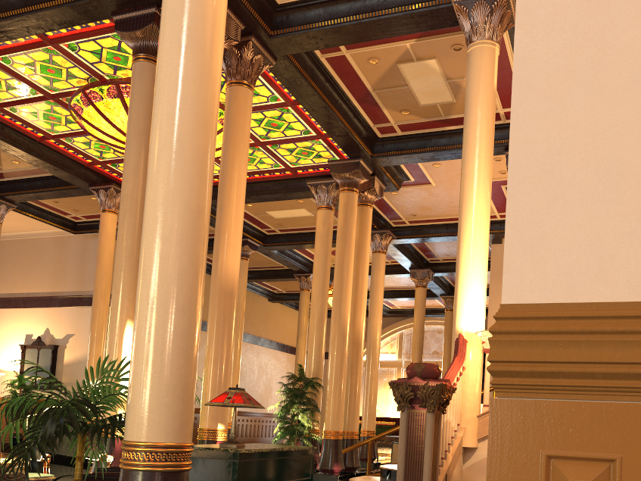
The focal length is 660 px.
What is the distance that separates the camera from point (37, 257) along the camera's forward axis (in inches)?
803

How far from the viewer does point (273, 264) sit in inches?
879

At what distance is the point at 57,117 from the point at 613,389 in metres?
12.7

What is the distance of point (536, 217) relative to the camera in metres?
1.43

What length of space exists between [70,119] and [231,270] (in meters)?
5.80

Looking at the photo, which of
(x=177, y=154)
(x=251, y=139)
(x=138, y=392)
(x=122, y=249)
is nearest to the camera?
(x=138, y=392)

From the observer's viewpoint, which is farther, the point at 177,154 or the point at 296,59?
the point at 296,59

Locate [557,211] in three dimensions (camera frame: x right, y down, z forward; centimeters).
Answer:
(50, -6, 141)

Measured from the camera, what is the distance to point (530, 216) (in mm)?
1433

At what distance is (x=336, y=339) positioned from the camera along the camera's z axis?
38.9 feet

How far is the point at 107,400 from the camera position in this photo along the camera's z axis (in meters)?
3.80

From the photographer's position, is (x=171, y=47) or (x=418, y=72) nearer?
(x=171, y=47)

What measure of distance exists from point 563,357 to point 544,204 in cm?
34

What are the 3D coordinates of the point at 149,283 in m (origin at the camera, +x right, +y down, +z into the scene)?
(-0.89, 0.23, 3.50)

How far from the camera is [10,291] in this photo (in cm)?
2051

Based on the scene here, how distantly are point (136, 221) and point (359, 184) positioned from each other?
5445mm

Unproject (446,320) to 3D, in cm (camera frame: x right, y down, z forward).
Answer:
(463, 287, 2373)

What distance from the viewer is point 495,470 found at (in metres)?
1.29

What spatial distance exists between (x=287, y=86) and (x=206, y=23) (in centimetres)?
646

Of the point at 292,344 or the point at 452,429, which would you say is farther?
the point at 292,344

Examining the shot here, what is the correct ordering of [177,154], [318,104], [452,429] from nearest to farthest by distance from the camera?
[177,154], [452,429], [318,104]

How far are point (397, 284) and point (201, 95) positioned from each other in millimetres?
20713

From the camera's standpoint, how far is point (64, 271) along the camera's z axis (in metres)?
19.8
